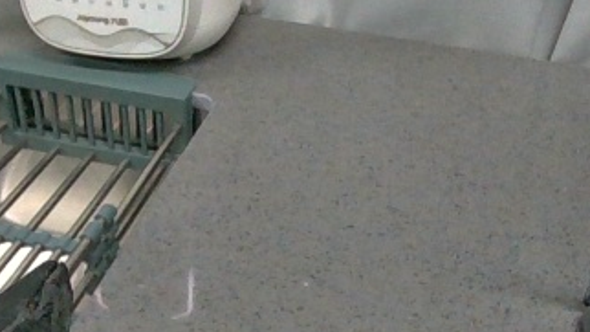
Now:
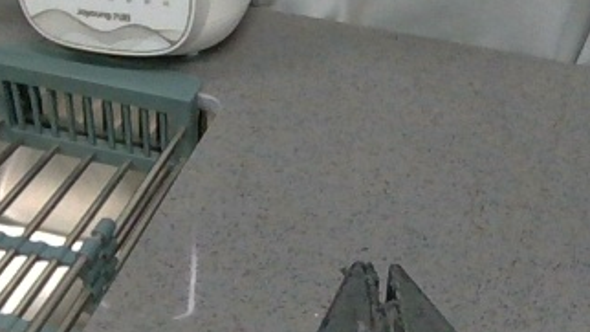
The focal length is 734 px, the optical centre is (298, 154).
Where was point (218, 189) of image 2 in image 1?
[213, 177]
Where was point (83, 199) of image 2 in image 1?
[83, 196]
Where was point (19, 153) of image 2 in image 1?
[21, 155]
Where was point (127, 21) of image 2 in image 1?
[124, 25]
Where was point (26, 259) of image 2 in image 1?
[31, 249]
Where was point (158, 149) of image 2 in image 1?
[154, 147]
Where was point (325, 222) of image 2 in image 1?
[313, 204]
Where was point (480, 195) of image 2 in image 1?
[459, 178]
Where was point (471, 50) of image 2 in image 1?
[451, 50]
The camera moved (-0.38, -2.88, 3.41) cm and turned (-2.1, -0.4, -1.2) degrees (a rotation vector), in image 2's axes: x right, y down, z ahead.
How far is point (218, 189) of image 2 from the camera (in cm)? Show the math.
Same point in image 1: (213, 177)
Lens distortion: small
Without the rotation = (213, 177) rotated by (2.1, 0.4, 1.2) degrees = (218, 148)
Disparity in y = 148 − 189 = -41 px
Pixels from centre = 148 − 154 = -6 px
Depth = (focal length × move down − pixels from centre × move ahead) / disparity = (734 × (-2.88) − (-6) × 3.41) / (-41) = (-2113.92 − (-20.46)) / (-41) = -2093.46 / (-41) = 51.1 cm
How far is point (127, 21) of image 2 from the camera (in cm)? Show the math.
Same point in image 1: (124, 25)
Lens distortion: small
Without the rotation = (124, 25) rotated by (2.1, 0.4, 1.2) degrees = (131, -6)
Disparity in y = -6 − 21 = -27 px
Pixels from centre = -6 − 154 = -160 px
Depth = (focal length × move down − pixels from centre × move ahead) / disparity = (734 × (-2.88) − (-160) × 3.41) / (-27) = (-2113.92 − (-545.6)) / (-27) = -1568.32 / (-27) = 58.1 cm
